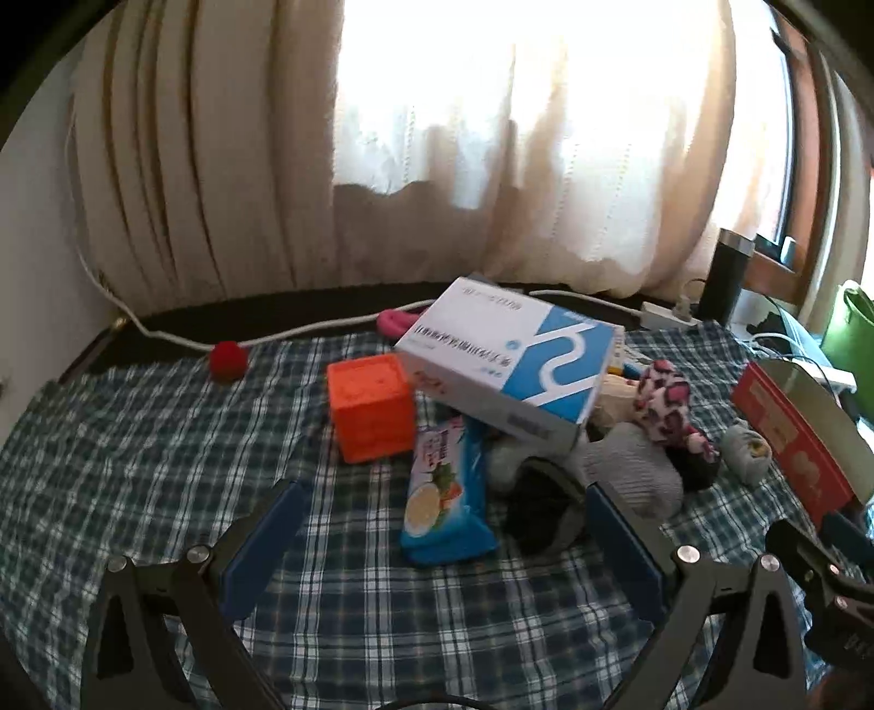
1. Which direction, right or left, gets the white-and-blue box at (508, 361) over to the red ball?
left
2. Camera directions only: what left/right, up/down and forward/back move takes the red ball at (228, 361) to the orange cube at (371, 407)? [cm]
15.7 to the right, then 3.5 down, then 7.1 back
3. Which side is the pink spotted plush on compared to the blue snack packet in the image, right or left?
right
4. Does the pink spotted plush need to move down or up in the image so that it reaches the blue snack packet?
down
